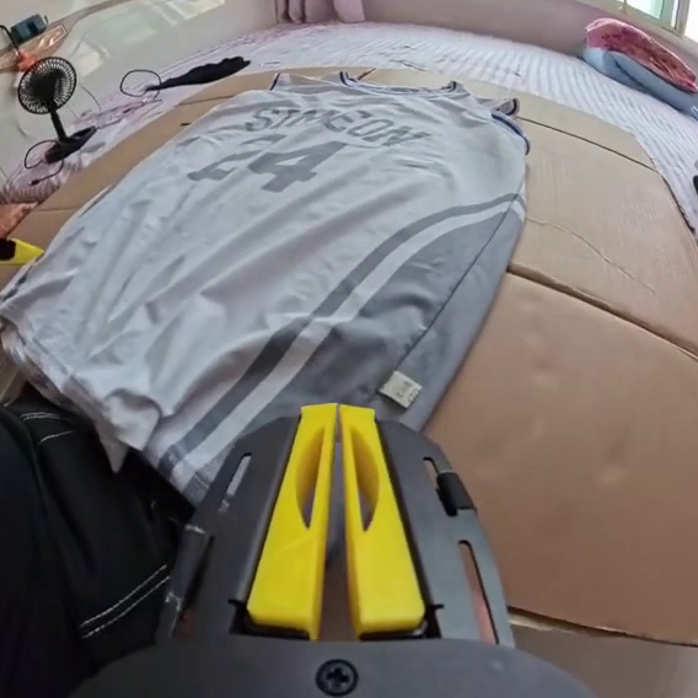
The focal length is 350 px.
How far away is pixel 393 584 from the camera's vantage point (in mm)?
58

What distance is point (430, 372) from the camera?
22.6cm

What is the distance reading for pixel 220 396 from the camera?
0.753ft

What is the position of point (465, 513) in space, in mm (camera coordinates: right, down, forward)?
(29, 38, 74)

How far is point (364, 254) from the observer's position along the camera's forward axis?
0.953ft

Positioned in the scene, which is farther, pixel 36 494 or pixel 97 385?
pixel 97 385

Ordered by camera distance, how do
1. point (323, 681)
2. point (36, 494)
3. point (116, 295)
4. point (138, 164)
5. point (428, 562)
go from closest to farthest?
point (323, 681)
point (428, 562)
point (36, 494)
point (116, 295)
point (138, 164)

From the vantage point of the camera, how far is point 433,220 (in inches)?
12.33

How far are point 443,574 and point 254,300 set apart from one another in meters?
0.25

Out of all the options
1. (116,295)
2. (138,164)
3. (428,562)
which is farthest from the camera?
(138,164)

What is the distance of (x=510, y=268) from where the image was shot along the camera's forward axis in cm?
28.0

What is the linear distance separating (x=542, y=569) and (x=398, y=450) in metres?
0.15

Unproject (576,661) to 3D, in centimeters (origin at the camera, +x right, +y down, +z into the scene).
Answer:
(14.3, 17.8, 12.3)

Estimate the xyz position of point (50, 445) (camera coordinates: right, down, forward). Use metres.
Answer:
(-0.233, 0.063, 0.201)

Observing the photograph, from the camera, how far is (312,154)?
0.41 metres

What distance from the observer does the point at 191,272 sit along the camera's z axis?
30.0 cm

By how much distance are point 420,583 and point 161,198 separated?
0.48 meters

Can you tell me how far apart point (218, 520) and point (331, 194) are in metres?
0.34

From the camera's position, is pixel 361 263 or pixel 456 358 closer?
pixel 456 358

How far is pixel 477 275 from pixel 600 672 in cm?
30.0

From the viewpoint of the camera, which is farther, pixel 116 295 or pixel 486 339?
pixel 116 295

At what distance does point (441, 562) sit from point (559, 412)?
19.3 centimetres

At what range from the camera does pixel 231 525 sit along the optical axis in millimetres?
68
